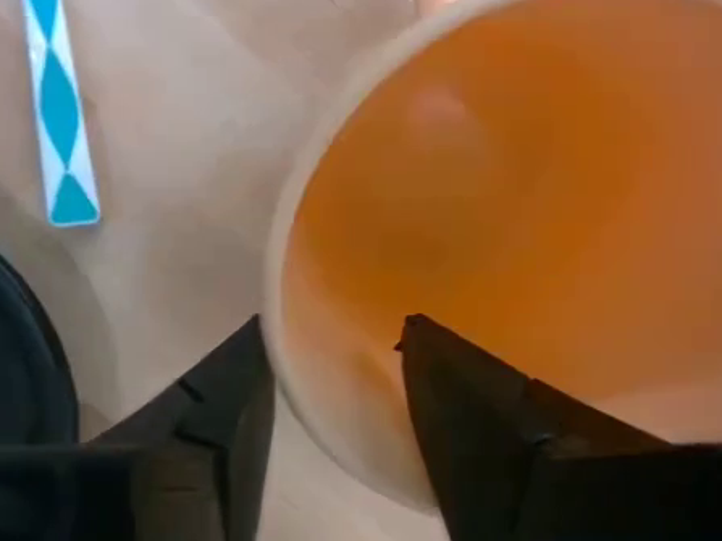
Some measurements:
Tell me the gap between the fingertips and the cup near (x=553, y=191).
Around 81 millimetres to the cup near (x=553, y=191).
